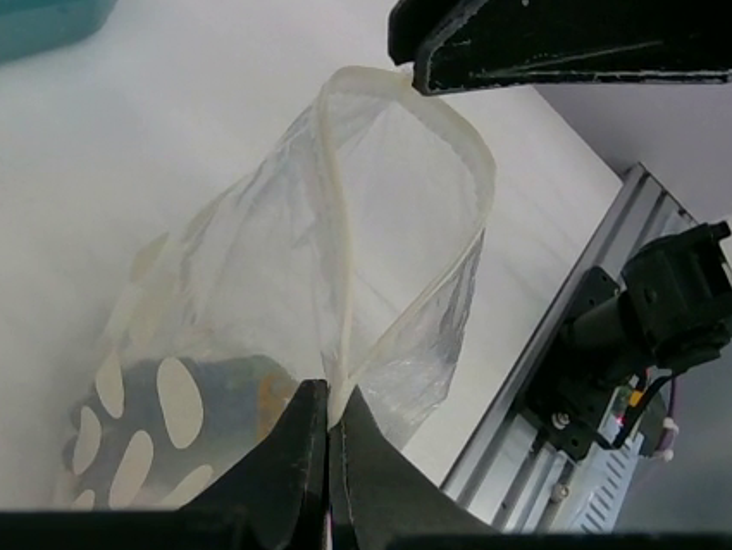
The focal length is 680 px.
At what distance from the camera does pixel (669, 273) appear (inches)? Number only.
18.7
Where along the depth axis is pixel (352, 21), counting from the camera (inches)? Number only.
24.9
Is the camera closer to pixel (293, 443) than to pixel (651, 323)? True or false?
True.
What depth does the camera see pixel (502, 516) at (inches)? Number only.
18.1
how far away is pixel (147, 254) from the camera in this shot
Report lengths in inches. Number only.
15.7
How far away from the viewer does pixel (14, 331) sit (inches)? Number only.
13.6
